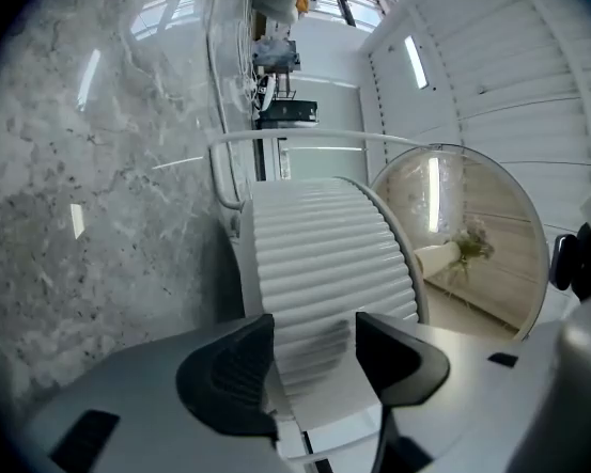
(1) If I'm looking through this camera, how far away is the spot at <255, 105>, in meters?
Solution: 1.494 m
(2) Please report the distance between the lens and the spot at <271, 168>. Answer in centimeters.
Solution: 295.3 cm
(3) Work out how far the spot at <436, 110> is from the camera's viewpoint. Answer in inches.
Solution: 62.9 in
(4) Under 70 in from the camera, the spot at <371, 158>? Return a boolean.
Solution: False
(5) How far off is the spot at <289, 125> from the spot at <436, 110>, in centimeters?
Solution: 252.4 cm
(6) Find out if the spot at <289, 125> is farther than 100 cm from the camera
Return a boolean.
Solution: True
